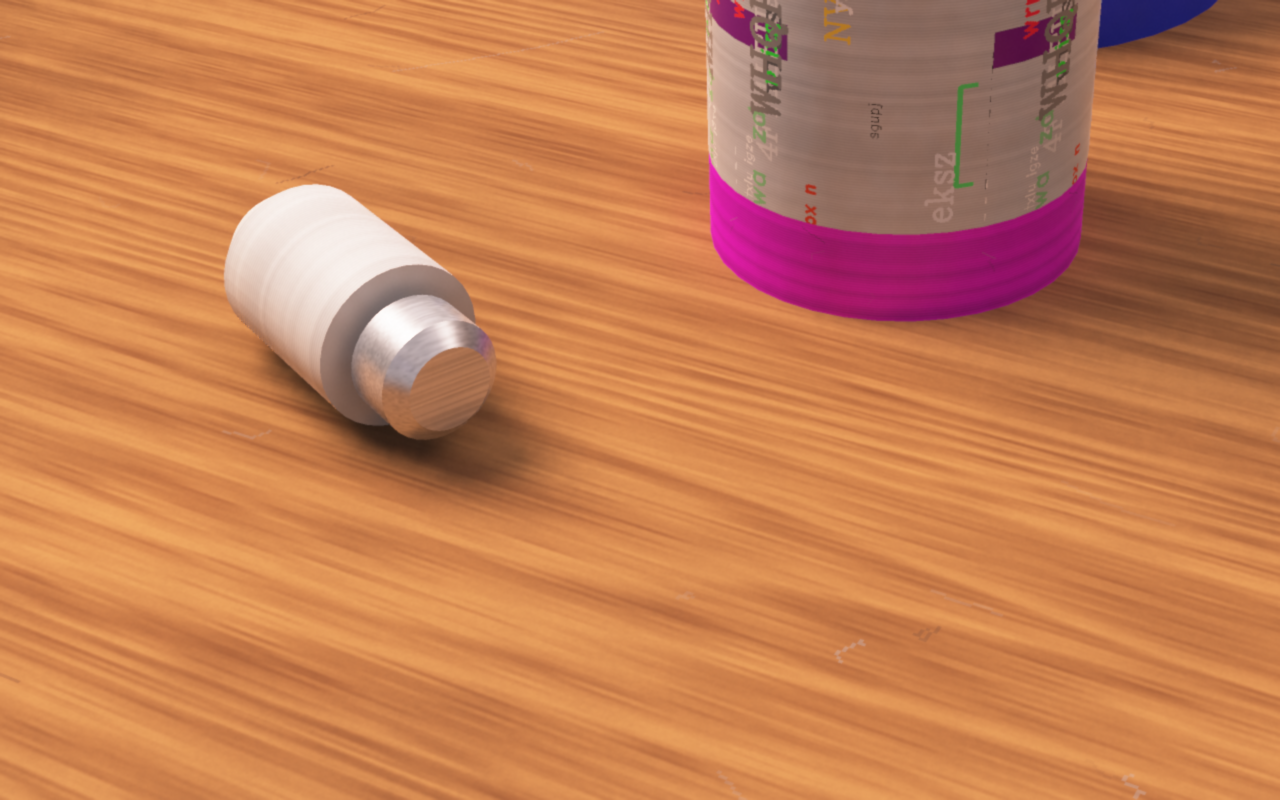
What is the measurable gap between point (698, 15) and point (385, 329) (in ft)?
0.512

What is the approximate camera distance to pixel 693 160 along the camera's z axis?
1.255 ft

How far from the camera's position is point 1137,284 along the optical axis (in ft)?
1.123

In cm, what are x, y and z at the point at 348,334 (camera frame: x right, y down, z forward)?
(-4.0, -0.9, 30.5)

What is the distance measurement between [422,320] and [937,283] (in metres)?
0.081

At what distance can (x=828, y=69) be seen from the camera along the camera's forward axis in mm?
316

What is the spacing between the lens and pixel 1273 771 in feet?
0.824

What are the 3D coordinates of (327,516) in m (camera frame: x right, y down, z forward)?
(-0.042, 0.016, 0.299)

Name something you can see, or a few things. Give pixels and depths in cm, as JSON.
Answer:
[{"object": "plug", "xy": [359, 312], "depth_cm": 30.4}]

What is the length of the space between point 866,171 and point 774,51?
0.072 feet

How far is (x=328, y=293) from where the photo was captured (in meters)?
0.305

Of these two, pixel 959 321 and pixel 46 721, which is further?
pixel 959 321

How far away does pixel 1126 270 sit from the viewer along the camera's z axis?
0.346 m

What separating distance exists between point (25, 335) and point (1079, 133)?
163 millimetres

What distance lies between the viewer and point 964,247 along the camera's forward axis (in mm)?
330

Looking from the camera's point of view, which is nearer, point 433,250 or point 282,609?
point 282,609

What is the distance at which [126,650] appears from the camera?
27.6cm
